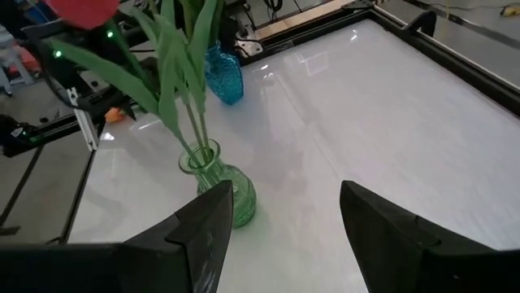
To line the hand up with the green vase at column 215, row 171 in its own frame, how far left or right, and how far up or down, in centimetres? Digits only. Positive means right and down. (-6.8, 7.7)
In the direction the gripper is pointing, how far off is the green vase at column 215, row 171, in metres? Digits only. 0.185
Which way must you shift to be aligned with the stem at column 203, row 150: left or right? left
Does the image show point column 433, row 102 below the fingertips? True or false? false
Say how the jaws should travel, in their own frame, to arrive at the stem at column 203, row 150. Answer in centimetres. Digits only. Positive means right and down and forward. (-7.9, 4.9, 18.1)
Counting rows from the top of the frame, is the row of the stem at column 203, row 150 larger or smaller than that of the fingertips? smaller
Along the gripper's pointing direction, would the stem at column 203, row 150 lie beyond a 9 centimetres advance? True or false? true
